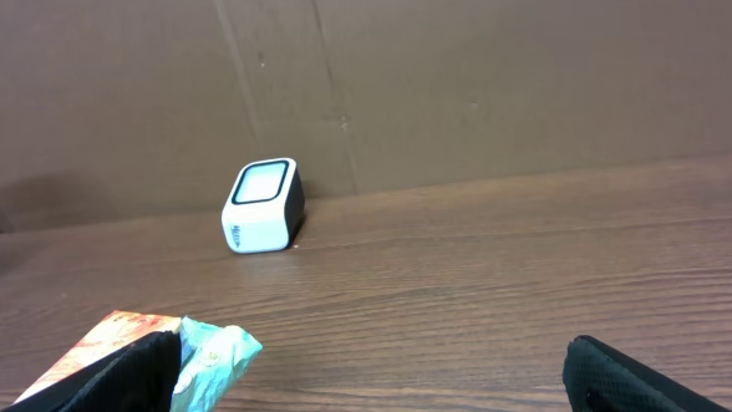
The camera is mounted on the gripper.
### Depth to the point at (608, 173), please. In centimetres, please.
54.2

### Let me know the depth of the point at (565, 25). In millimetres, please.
495

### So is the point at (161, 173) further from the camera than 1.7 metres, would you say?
no

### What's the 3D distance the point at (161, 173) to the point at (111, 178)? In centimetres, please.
10.9

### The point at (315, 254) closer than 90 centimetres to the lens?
yes

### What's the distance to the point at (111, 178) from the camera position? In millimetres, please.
747

